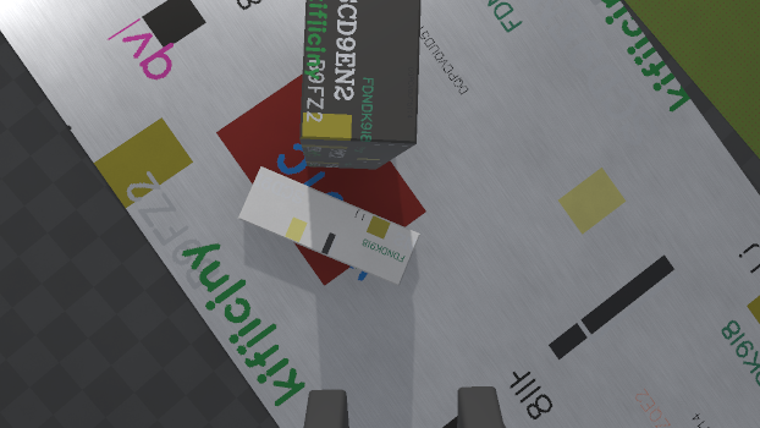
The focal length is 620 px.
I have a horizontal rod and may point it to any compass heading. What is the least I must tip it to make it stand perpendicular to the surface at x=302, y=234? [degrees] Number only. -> 90
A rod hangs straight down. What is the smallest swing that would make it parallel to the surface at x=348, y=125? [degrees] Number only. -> 90
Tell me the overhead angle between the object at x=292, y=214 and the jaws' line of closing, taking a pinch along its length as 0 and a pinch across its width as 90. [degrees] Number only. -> 25
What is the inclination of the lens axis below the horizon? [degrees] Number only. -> 84
